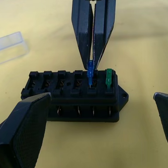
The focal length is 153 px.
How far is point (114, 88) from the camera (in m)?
0.131
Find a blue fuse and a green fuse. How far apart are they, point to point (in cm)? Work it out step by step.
Blue fuse: at (90, 75), depth ~ 13.2 cm
Green fuse: at (109, 77), depth ~ 13.3 cm
Offset across the image ~ 1.6 cm
Depth offset = 13.3 - 13.2 = 0.1 cm
Total distance = sqrt(offset across the image**2 + depth offset**2) = sqrt(1.6**2 + 0.1**2) = 1.6 cm
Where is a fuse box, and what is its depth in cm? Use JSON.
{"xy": [74, 98], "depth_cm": 13.4}
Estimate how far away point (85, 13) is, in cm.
12.6
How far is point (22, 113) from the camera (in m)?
0.068
